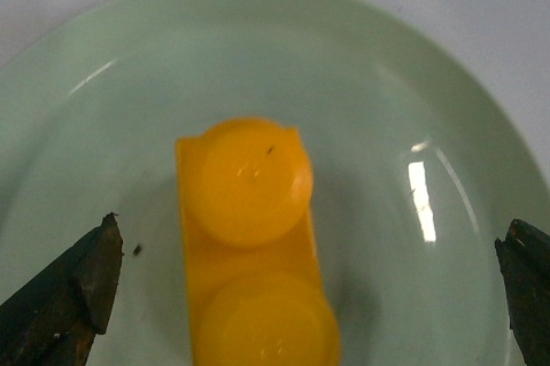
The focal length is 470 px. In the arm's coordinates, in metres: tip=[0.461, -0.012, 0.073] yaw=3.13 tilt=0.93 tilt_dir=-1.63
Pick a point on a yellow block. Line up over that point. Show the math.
Yellow block: pixel (254, 258)
Where the gripper would land: (309, 248)
Gap right in the picture ≈ -0.012 m
Gap up in the picture ≈ -0.003 m
Picture right, in the arm's axes = (cos(yaw), sin(yaw)) = (cos(3.13), sin(3.13)) = (-1.000, 0.012)
Picture up, in the arm's axes = (-sin(yaw), cos(yaw)) = (-0.012, -1.000)
Move = gap right · picture right + gap up · picture up = -0.012 · (-1.000, 0.012) + (-0.003) · (-0.012, -1.000) = (0.012, 0.003) m
New position = tip + move = (0.461, -0.012) + (0.012, 0.003) = (0.473, -0.009) m
Length of the move = √(0.012² + 0.003²) = 0.012 m
Already lined up (within 0.02 m)? 0.012 < 0.02, so yes
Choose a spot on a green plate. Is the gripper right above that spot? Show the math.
Green plate: pixel (61, 95)
Where the gripper would land: (309, 248)
Gap right in the picture ≈ -0.070 m
Gap up in the picture ≈ 0.051 m
Picture right, in the arm's axes = (cos(yaw), sin(yaw)) = (cos(3.13), sin(3.13)) = (-1.000, 0.012)
Picture up, in the arm's axes = (-sin(yaw), cos(yaw)) = (-0.012, -1.000)
Move = gap right · picture right + gap up · picture up = -0.070 · (-1.000, 0.012) + 0.051 · (-0.012, -1.000) = (0.069, -0.052) m
New position = tip + move = (0.461, -0.012) + (0.069, -0.052) = (0.530, -0.064) m
Length of the move = √(0.069² + (-0.052)²) = 0.086 m
Lined up (within 0.02 m)? 0.086 ≥ 0.02, so no
